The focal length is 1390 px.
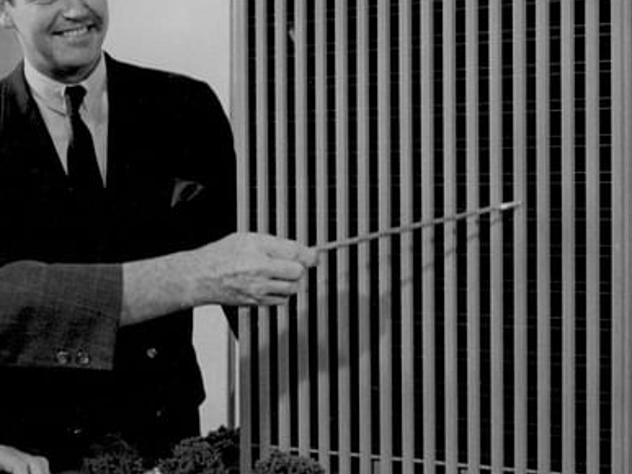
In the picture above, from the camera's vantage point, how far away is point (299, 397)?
11.8 ft

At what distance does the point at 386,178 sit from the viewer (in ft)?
11.2

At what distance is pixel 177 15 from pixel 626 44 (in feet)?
8.98

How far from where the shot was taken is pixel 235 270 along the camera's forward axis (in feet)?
10.6

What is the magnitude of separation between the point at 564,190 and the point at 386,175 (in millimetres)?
454

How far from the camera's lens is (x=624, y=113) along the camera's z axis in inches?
122

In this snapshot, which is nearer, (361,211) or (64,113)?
(361,211)

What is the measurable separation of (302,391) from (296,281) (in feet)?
1.40

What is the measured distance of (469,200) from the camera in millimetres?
3307

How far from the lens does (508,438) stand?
333 cm

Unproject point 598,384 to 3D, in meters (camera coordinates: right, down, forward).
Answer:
(0.63, 0.33, 3.18)

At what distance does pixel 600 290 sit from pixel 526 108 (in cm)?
45

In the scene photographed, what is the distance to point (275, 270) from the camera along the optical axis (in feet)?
10.6

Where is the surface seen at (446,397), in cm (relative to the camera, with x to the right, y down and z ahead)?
(31, 39, 338)

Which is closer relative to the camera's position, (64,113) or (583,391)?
(583,391)

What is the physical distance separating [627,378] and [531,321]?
0.84ft

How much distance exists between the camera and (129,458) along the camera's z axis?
3545 mm

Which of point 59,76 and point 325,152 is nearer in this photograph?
point 325,152

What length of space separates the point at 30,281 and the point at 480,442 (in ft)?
3.72

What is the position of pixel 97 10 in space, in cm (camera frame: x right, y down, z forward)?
(-71, -73, 447)

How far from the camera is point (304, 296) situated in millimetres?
3574
